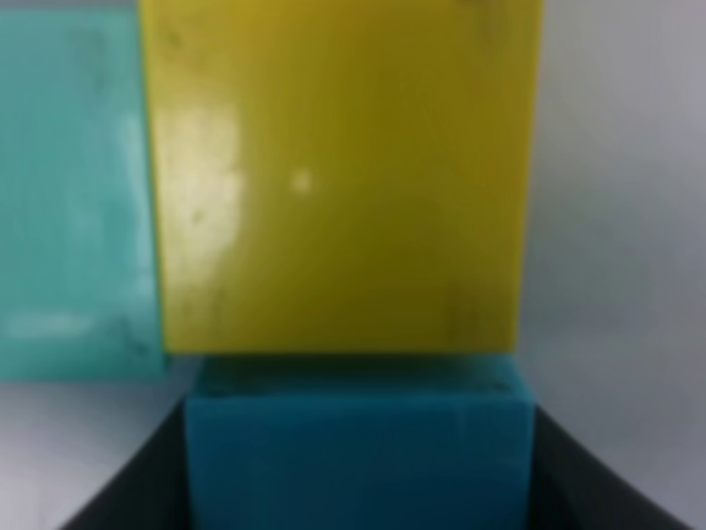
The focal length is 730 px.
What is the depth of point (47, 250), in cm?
8.5
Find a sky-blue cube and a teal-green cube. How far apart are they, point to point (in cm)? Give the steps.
Sky-blue cube: pixel (359, 444), depth ~ 8.9 cm
Teal-green cube: pixel (39, 187), depth ~ 8.3 cm
Difference across the image ~ 4.7 cm
Depth difference = 8.9 - 8.3 = 0.6 cm
Straight-line distance = sqrt(difference across the image**2 + depth difference**2) = sqrt(4.7**2 + 0.6**2) = 4.7 cm
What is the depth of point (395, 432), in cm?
8.8
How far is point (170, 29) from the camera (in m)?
0.078
